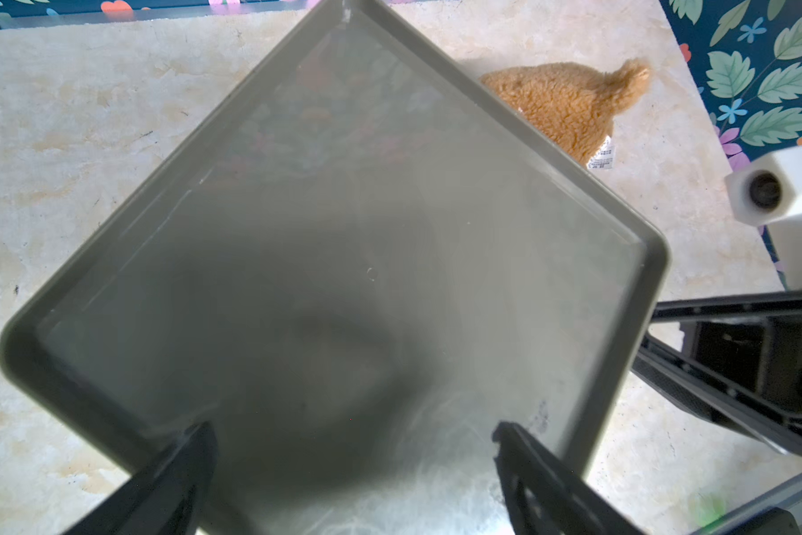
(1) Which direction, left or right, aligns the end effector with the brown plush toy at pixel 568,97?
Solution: Right.
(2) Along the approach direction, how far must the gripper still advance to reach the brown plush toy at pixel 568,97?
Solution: 22.1 cm.
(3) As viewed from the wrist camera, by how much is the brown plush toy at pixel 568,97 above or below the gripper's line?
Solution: 9.6 cm up.
